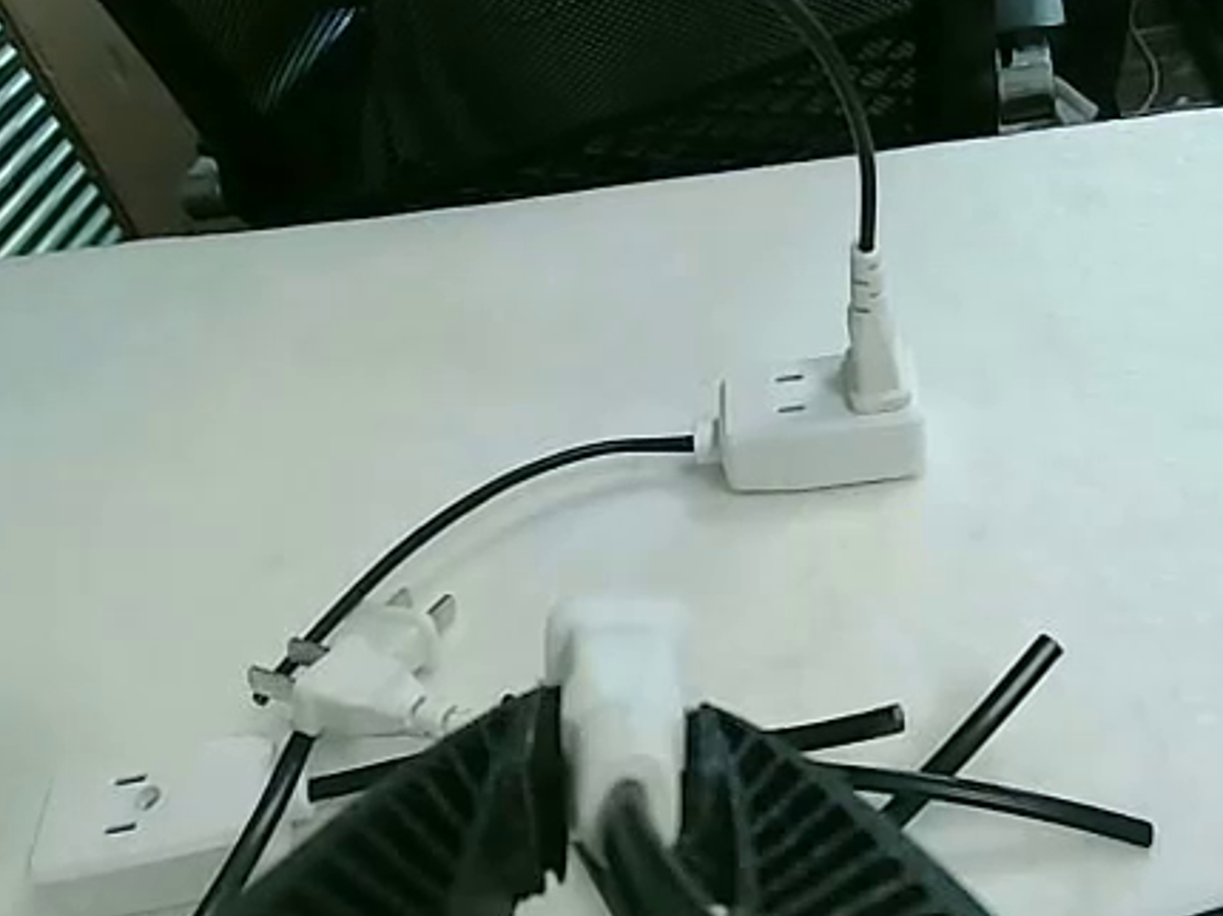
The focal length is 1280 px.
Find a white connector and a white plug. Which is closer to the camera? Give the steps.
White connector: pixel (834, 419), depth ≈ 29.3 cm
White plug: pixel (132, 840), depth ≈ 25.2 cm
Comparison: 25.2 < 29.3
Answer: white plug
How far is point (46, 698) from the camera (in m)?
0.310
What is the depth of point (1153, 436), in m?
0.302
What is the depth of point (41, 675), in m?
0.316
